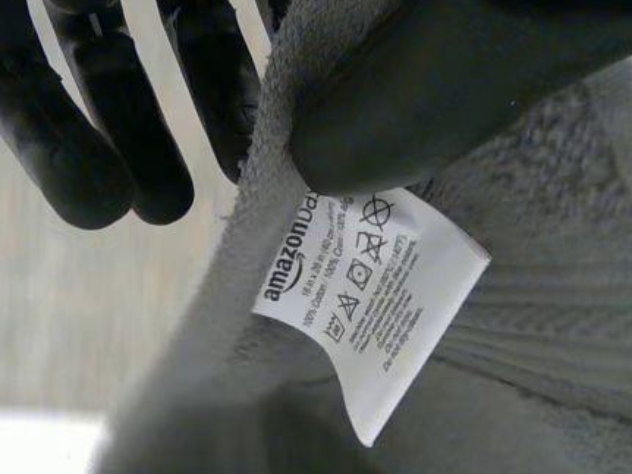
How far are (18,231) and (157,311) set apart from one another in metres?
0.163

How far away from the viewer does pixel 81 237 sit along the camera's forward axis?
1.857 feet

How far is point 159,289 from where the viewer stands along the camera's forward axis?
586 millimetres

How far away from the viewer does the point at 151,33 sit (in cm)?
56.5

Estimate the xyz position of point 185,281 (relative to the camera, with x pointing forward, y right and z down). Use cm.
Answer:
(59.1, -13.7, 4.6)

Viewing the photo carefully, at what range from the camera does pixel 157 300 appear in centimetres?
58.6

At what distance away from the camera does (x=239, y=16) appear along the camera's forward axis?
1.904ft

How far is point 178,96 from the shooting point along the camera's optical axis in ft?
1.884

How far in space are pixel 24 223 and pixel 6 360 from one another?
0.142m

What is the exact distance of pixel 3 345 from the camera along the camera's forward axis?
559 millimetres

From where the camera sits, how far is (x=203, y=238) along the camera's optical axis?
59.1 centimetres

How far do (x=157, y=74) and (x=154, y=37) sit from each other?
0.121ft

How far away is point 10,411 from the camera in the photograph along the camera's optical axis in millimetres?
563

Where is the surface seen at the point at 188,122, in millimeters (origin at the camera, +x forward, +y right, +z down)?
(578, -131, -117)

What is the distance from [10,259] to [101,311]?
0.106 m

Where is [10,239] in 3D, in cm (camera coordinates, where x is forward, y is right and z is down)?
(55.3, -30.8, 0.3)

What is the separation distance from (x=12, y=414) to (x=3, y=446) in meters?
0.075
